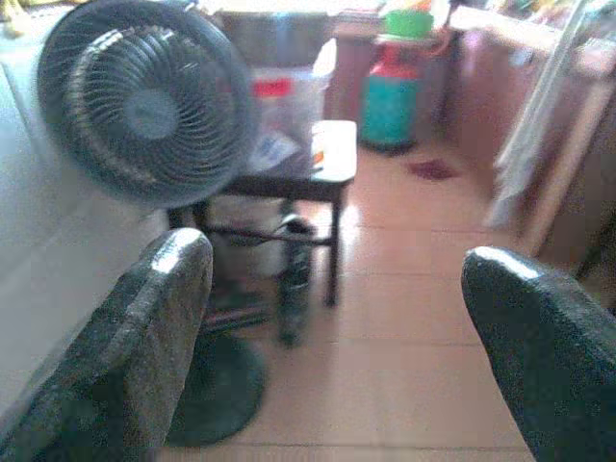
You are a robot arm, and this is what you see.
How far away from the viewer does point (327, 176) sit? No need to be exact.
The camera is 0.91 meters from point (327, 176).

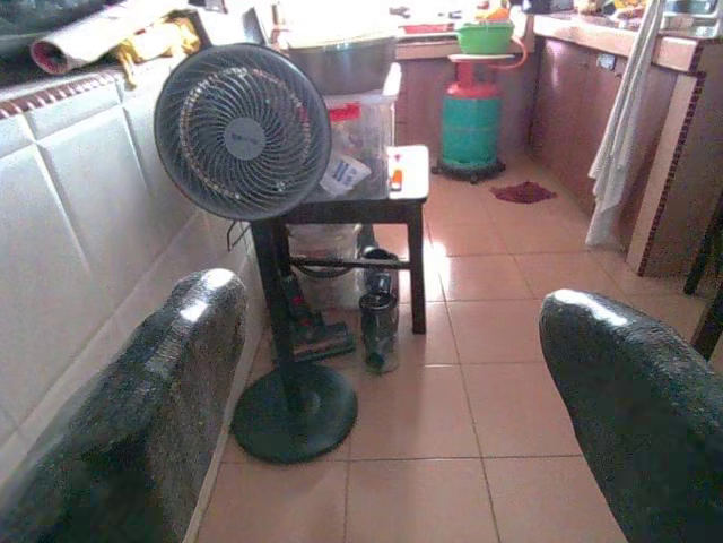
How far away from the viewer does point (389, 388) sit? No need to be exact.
The camera is 1.13 meters from point (389, 388).

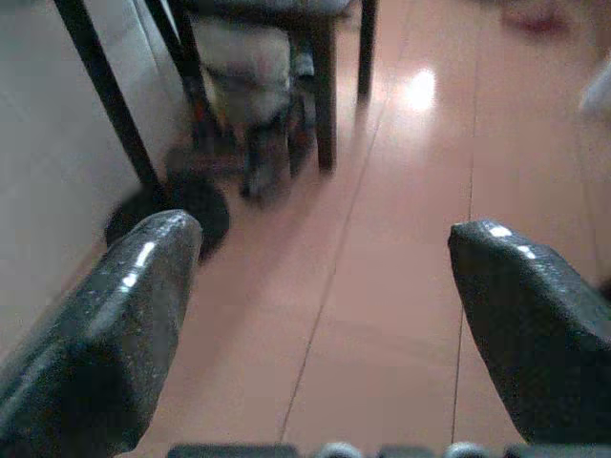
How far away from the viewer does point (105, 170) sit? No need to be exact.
The camera is 0.87 meters from point (105, 170).

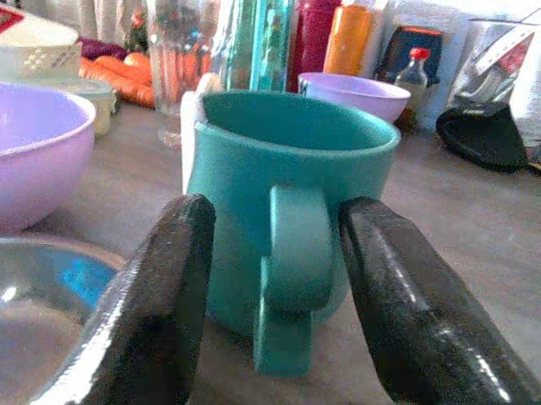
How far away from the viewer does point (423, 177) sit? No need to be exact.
The camera is 0.35 meters from point (423, 177).

